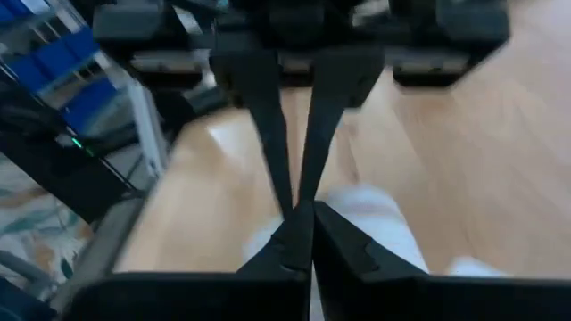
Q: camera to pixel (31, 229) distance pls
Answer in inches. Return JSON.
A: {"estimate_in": 65.3}
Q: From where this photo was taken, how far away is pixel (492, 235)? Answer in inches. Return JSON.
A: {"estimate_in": 5.7}
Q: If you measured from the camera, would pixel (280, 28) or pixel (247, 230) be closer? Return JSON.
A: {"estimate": "pixel (280, 28)"}
